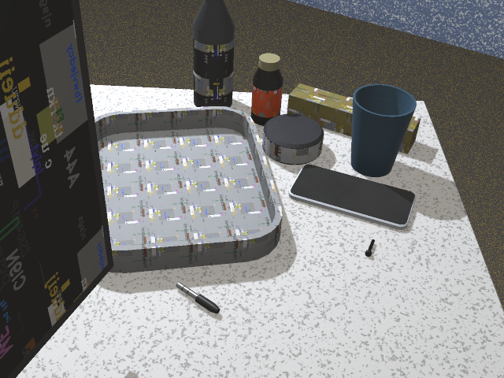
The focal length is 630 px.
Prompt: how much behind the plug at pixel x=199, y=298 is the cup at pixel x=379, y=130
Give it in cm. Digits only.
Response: 13.5

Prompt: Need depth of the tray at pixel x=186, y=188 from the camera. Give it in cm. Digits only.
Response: 81.2

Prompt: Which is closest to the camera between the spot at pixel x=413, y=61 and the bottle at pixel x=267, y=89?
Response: bottle at pixel x=267, y=89

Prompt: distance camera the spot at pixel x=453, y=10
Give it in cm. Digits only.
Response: 301.4

